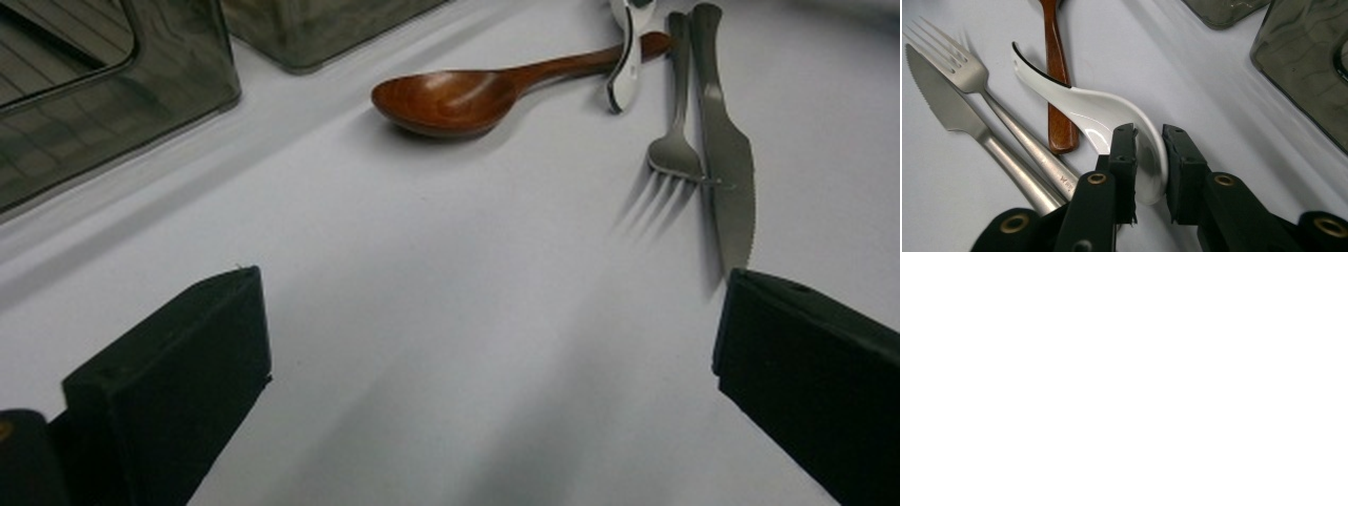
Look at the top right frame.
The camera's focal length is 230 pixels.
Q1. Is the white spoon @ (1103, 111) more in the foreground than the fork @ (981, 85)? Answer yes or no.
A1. yes

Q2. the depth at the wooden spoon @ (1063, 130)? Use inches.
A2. Maybe 4.8in.

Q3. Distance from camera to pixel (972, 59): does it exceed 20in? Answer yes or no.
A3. no

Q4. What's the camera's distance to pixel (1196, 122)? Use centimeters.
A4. 11.7cm.

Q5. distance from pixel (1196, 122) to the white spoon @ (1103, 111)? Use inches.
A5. Straight line: 1.9in.

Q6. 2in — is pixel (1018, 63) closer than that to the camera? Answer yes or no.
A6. no

